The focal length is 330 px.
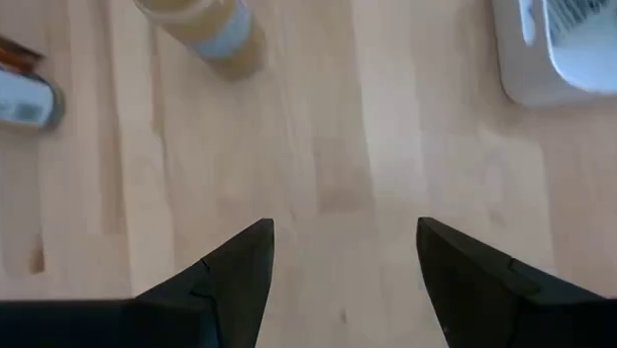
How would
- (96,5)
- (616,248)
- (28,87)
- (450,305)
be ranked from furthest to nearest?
(96,5)
(28,87)
(616,248)
(450,305)

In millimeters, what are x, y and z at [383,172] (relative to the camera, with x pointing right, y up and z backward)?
(64, 1, -280)

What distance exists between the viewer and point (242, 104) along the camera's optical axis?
0.30 m

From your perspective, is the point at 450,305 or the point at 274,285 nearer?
the point at 450,305

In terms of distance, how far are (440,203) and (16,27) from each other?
0.45 metres

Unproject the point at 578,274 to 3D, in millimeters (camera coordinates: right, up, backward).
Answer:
(216, -80, -254)

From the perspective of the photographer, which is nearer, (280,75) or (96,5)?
(280,75)

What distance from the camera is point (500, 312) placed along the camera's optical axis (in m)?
0.06

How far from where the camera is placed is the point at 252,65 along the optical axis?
0.29 m

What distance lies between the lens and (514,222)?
0.862 ft

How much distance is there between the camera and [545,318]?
5.3 centimetres

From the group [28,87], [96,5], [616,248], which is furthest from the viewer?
[96,5]

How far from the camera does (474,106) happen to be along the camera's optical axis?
10.62 inches

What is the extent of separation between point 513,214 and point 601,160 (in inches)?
3.13

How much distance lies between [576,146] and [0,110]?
1.551ft

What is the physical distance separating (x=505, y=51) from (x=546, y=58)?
6.3 cm

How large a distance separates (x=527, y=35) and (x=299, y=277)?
0.25 meters

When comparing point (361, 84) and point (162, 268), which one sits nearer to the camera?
point (361, 84)

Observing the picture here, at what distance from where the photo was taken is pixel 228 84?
30.4 centimetres

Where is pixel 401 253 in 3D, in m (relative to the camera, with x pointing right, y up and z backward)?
(0.079, -0.067, -0.276)

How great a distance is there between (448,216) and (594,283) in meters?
0.12

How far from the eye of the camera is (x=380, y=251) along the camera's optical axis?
27.9cm

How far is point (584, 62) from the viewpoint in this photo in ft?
0.83
